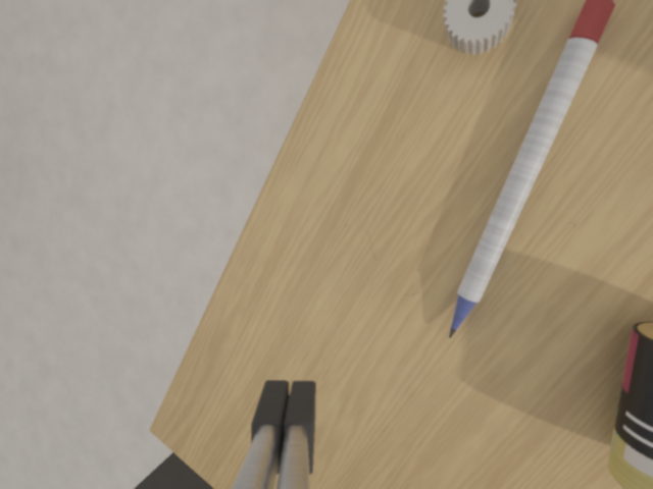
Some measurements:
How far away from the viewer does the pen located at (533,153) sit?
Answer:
The camera is separated from the pen located at (533,153) by 155mm.
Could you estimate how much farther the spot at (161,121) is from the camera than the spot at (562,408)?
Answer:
Behind the spot at (562,408), at a greater camera distance, sits the spot at (161,121), by 779mm.
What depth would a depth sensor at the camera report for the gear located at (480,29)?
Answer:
From the lens, the gear located at (480,29) is about 149mm away.
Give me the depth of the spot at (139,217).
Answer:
The camera sees the spot at (139,217) at a depth of 1031mm.
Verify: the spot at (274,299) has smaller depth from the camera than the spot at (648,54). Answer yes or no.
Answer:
No.
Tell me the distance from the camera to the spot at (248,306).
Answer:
The spot at (248,306) is at a depth of 227mm.
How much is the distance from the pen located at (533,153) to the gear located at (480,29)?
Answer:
From the pen located at (533,153) to the gear located at (480,29) it is 52mm.
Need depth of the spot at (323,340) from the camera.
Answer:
Seen from the camera, the spot at (323,340) lies at a depth of 214mm.
